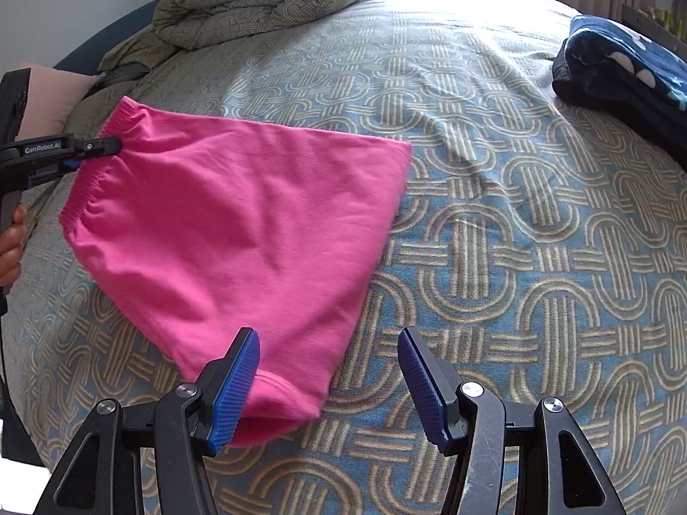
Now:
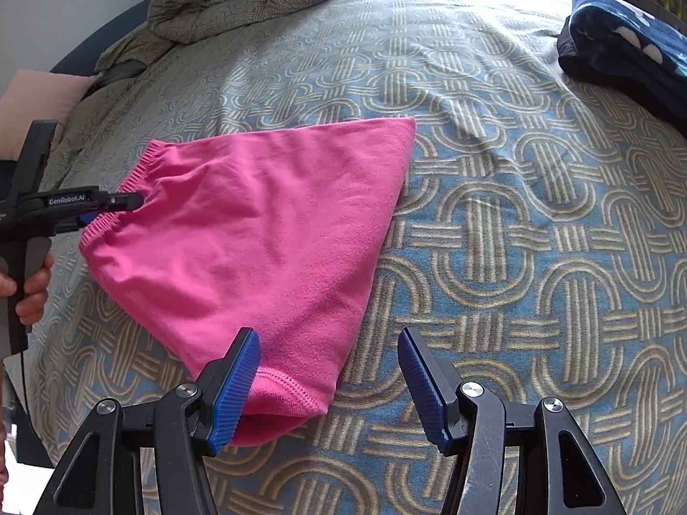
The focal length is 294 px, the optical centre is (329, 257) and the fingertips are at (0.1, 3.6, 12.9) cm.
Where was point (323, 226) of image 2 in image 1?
[323, 241]
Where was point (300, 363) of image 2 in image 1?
[298, 369]
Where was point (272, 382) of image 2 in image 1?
[271, 386]
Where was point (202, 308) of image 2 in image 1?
[199, 311]
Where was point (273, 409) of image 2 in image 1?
[270, 412]
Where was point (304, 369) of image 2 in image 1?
[301, 375]
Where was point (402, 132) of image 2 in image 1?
[400, 156]
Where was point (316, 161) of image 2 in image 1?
[313, 170]
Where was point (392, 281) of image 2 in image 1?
[380, 295]
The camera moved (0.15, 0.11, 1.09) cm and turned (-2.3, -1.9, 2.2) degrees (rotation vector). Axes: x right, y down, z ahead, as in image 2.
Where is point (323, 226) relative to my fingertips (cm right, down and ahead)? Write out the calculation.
Match in image 1: (323, 241)
Lens distortion: small
Without the rotation = (323, 241) rotated by (2.3, 1.9, -2.2) degrees = (332, 229)
Shift in x = 332 - 323 = 9 px, too small to triangulate
Depth by eye ≈ 15.8 cm
Right of the camera = (x - centre x) * depth / focal length = (323 - 329) * 15.8 / 294 = -0.3 cm
Down from the camera = (y - centre y) * depth / focal length = (226 - 257) * 15.8 / 294 = -1.7 cm
From the fingertips = (right, down, depth) - fingertips = (-0.3, -1.7, 15.8) - (0.1, 3.6, 12.9) = (-0.4, -5.3, 2.9) cm
Would the fingertips close on that exact spot? no
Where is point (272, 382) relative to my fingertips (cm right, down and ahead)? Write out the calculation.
Match in image 1: (271, 386)
Lens distortion: too large to triangulate
Depth by eye ≈ 11.4 cm
Right of the camera ≈ -2.4 cm
Down from the camera ≈ 5.3 cm
From the fingertips = (right, down, depth) - fingertips = (-2.4, 5.3, 11.4) - (0.1, 3.6, 12.9) = (-2.5, 1.7, -1.5) cm
Would the fingertips close on that exact spot? maybe
